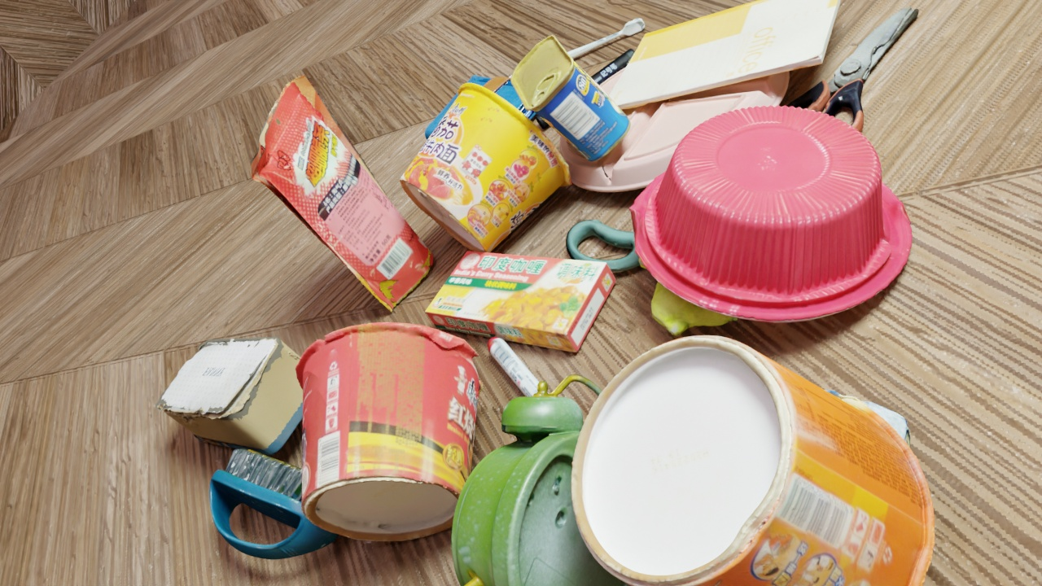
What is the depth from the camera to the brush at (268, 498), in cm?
58.1
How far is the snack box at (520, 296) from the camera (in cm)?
63.9
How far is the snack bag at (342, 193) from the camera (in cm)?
69.9
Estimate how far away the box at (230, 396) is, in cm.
67.3
